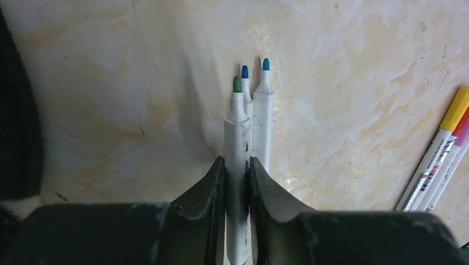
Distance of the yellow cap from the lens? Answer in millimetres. 217
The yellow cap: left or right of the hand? right
